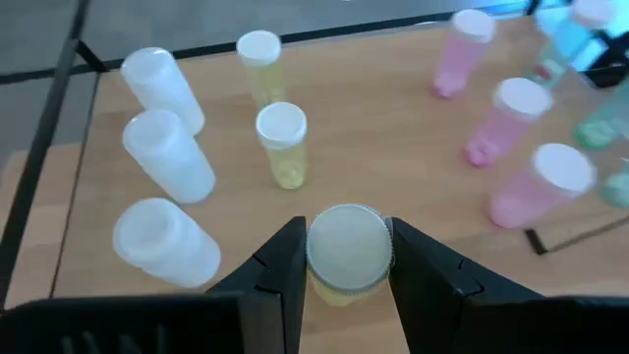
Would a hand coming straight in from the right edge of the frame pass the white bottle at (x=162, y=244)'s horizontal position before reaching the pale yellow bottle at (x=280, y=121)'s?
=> no
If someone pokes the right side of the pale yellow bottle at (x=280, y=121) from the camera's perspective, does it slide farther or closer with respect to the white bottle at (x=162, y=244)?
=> closer
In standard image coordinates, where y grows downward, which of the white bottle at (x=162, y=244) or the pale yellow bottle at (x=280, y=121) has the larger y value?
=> the white bottle
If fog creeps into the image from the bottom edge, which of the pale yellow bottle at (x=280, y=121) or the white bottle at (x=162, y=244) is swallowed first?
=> the white bottle
